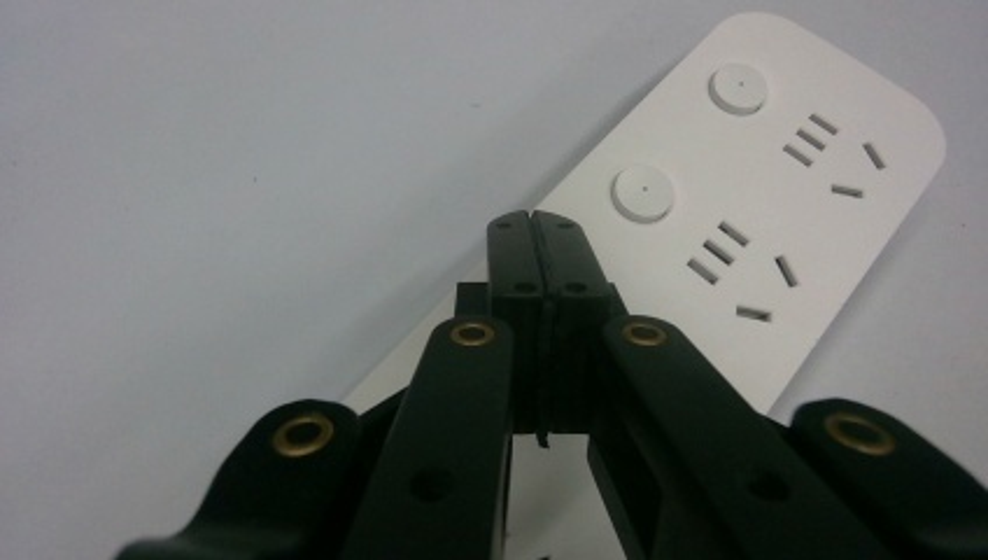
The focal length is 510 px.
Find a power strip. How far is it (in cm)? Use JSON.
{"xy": [770, 199], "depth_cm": 12.5}
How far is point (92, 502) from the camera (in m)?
0.13
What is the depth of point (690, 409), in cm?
6.1
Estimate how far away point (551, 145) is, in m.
0.16
